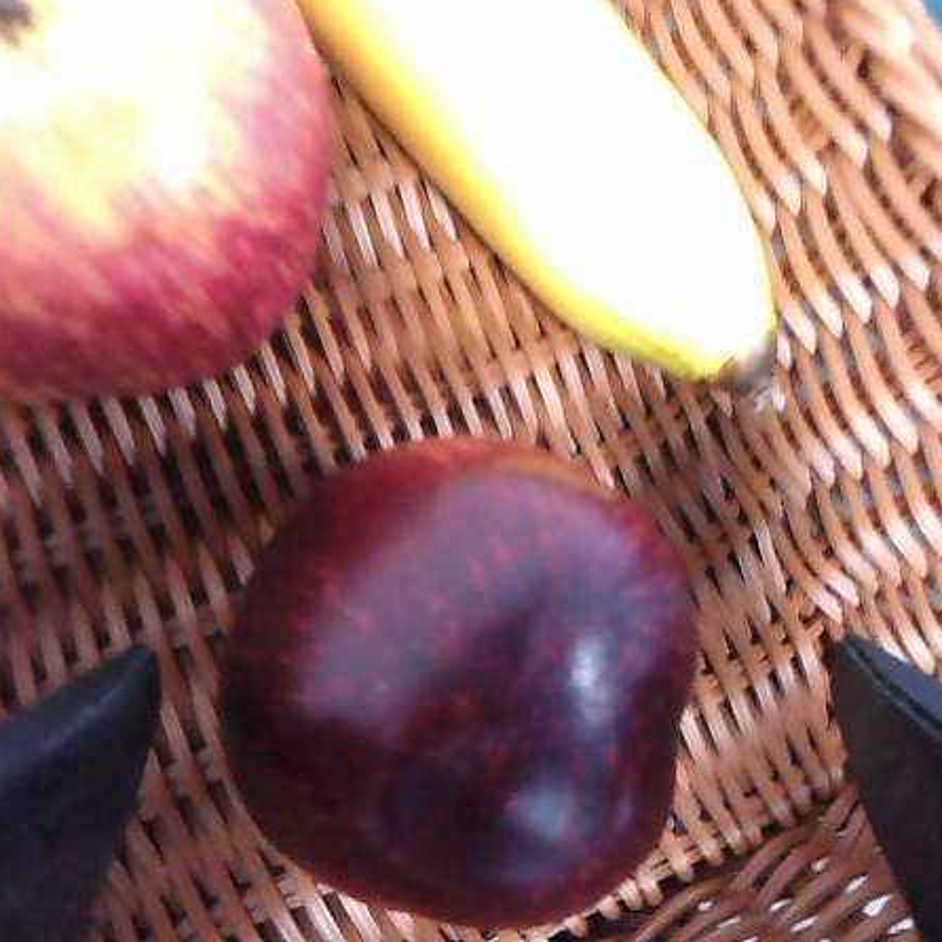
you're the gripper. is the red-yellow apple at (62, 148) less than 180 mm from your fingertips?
Yep.
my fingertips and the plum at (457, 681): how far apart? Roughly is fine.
approx 2 cm
